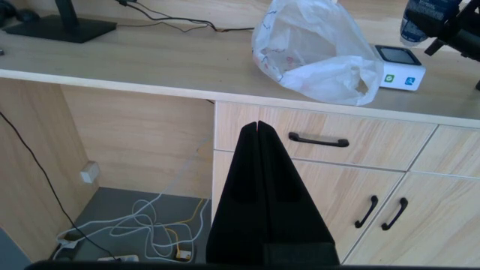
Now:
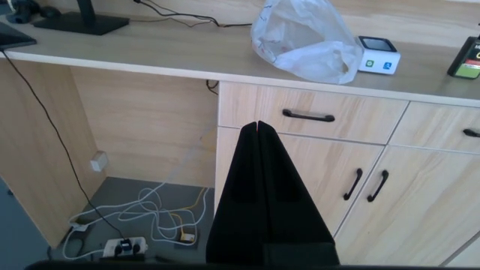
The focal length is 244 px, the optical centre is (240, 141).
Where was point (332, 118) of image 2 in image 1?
[346, 143]
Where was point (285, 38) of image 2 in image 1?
[290, 47]
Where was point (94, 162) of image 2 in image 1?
[84, 173]
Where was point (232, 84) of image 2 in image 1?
[230, 104]
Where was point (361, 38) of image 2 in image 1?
[379, 48]
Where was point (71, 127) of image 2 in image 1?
[58, 138]
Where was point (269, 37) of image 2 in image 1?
[273, 46]
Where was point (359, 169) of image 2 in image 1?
[374, 197]
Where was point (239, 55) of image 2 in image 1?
[239, 68]
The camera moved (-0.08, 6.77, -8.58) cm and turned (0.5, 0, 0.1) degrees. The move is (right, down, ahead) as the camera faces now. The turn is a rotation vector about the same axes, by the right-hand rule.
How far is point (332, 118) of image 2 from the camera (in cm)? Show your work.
In image 1: (346, 143)
Lens distortion: small
Corrected for the turn = (346, 143) rotated by (-0.5, 0, -0.1) degrees = (346, 145)
Disparity in y = 145 − 118 = 27 px
Pixels from centre = 145 − 141 = 4 px
Depth = (focal length × move down − pixels from centre × move ahead) ÷ disparity = (244 × 6.77 − 4 × (-8.58)) ÷ 27 = (1651.88 − (-34.32)) ÷ 27 = 1686.2 ÷ 27 = 62.5 cm
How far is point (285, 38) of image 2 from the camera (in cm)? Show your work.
In image 1: (290, 47)
Lens distortion: small
Corrected for the turn = (290, 47) rotated by (-0.5, 0, -0.1) degrees = (290, 49)
Disparity in y = 49 − 38 = 11 px
Pixels from centre = 49 − 141 = -92 px
Depth = (focal length × move down − pixels from centre × move ahead) ÷ disparity = (244 × 6.77 − (-92) × (-8.58)) ÷ 11 = (1651.88 − 789.36) ÷ 11 = 862.52 ÷ 11 = 78.4 cm
